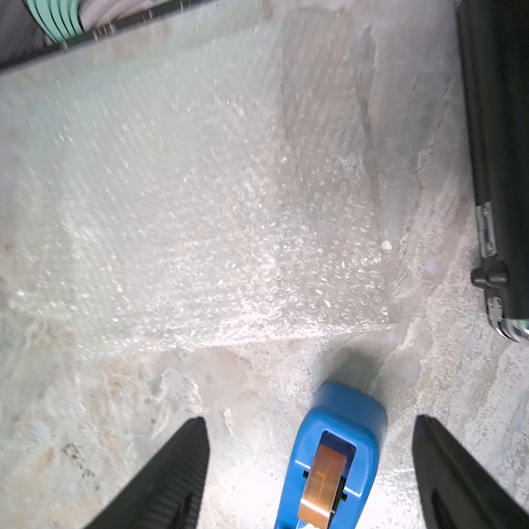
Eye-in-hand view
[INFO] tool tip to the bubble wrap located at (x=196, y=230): 228 millimetres
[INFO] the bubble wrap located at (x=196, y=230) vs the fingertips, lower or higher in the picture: higher
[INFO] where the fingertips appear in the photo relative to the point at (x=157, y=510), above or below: above
